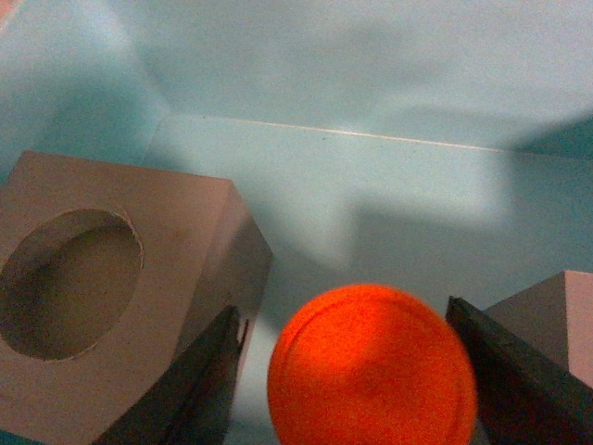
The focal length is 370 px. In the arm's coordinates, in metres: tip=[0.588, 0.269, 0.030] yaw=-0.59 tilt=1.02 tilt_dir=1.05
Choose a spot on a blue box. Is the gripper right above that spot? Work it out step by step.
Blue box: pixel (324, 74)
Going straight down, the gripper lands at: (326, 309)
Error right in the image ~ 0.002 m
Error up in the image ~ 0.146 m
Image right, in the arm's axes = (cos(yaw), sin(yaw)) = (cos(-0.59), sin(-0.59)) = (0.831, -0.556)
Image up, in the arm's axes = (-sin(yaw), cos(yaw)) = (0.556, 0.831)
Move = error right * image right + error up * image up = 0.002 * (0.831, -0.556) + 0.146 * (0.556, 0.831) = (0.083, 0.120) m
New position = tip + move = (0.588, 0.269) + (0.083, 0.120) = (0.671, 0.389) m
Distance to move = sqrt(0.083**2 + 0.120**2) = 0.146 m
Lined up (within 0.02 m)? 0.146 >= 0.02, so no
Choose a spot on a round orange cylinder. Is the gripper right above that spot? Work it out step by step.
Round orange cylinder: pixel (372, 367)
Going straight down, the gripper lands at: (326, 309)
Error right in the image ~ 0.010 m
Error up in the image ~ -0.016 m
Image right, in the arm's axes = (cos(yaw), sin(yaw)) = (cos(-0.59), sin(-0.59)) = (0.831, -0.556)
Image up, in the arm's axes = (-sin(yaw), cos(yaw)) = (0.556, 0.831)
Move = error right * image right + error up * image up = 0.010 * (0.831, -0.556) + (-0.016) * (0.556, 0.831) = (-0.001, -0.019) m
New position = tip + move = (0.588, 0.269) + (-0.001, -0.019) = (0.587, 0.250) m
Distance to move = sqrt((-0.001)**2 + (-0.019)**2) = 0.019 m
Lined up (within 0.02 m)? 0.019 < 0.02, so yes
